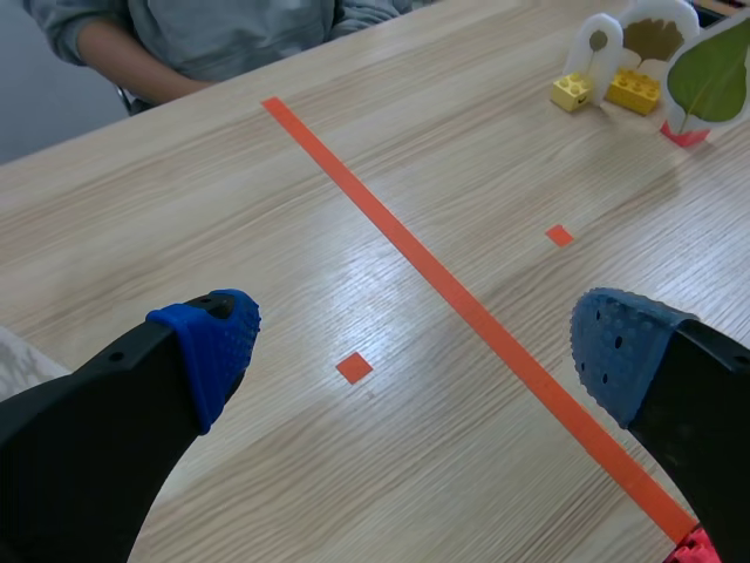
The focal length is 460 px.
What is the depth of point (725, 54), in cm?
38.1
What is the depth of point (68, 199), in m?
0.42
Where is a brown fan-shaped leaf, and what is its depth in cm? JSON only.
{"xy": [649, 38], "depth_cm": 44.5}
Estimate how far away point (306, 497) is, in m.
0.29
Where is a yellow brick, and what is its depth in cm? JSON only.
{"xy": [634, 90], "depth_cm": 46.8}
